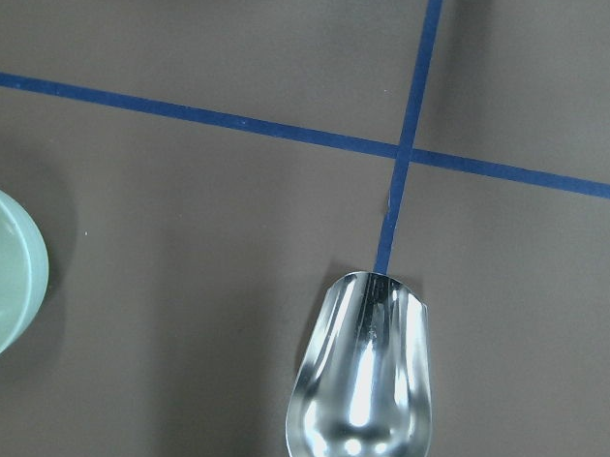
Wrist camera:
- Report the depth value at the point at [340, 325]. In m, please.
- 0.314 m.
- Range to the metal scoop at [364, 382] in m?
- 0.307 m.
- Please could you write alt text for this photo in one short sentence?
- A shiny metal scoop on a grey surface with crossing blue lines, beside a partly visible pale green round object.
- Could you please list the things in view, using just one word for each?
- Scoop, dish, lines, surface
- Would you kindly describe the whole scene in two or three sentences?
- A shiny, curved metal piece that looks like a scoop lies on a plain grey surface near the bottom of the photo. Two straight blue lines cross on the surface above it. Part of a pale green, rounded object, possibly a dish, shows at the left edge.
